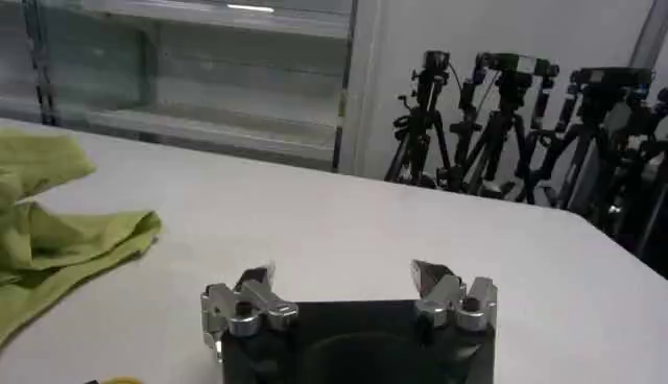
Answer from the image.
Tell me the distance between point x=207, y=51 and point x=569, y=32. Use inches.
58.2 inches.
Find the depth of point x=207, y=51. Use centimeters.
134.2 centimeters.
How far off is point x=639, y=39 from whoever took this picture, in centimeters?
139.7 centimeters.
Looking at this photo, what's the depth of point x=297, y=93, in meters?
1.350 meters.
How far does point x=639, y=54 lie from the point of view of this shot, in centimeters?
138.4 centimeters.
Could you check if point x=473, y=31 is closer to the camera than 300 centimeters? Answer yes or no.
Yes.
